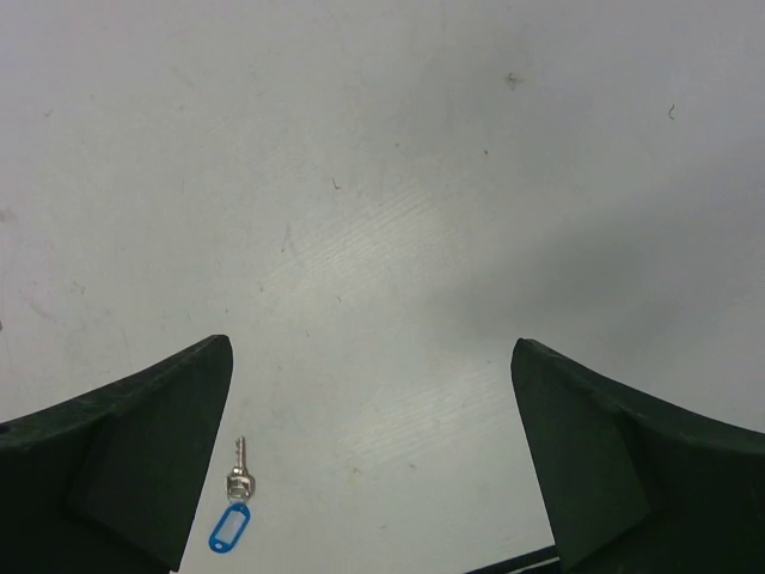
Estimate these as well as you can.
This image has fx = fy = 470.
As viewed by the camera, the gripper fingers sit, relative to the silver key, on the right.
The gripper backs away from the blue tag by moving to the right.
